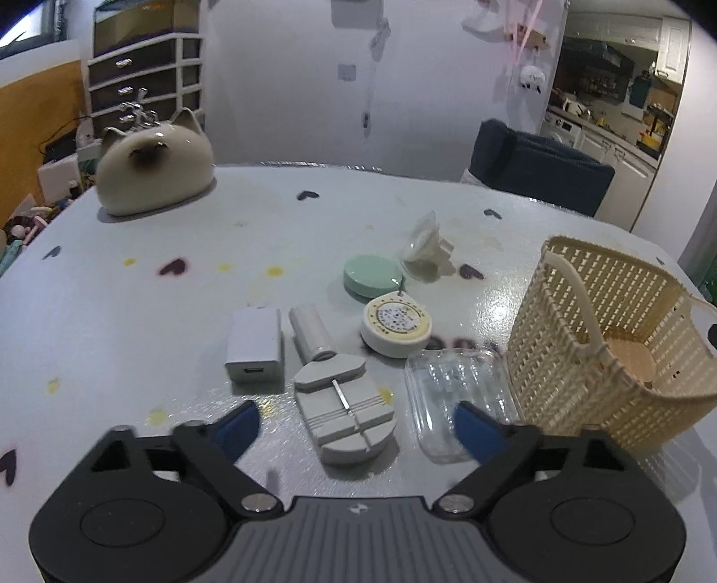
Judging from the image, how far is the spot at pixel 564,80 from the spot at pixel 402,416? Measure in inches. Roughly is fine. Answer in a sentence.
The distance separating the spot at pixel 564,80 and the spot at pixel 402,416 is roughly 143 in.

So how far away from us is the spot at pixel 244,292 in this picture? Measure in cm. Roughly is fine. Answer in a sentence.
The distance between the lens and the spot at pixel 244,292 is 27 cm.

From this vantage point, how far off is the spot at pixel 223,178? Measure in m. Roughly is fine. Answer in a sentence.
The spot at pixel 223,178 has a depth from the camera of 0.44 m.

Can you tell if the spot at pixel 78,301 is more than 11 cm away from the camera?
yes

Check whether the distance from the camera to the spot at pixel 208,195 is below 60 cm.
yes

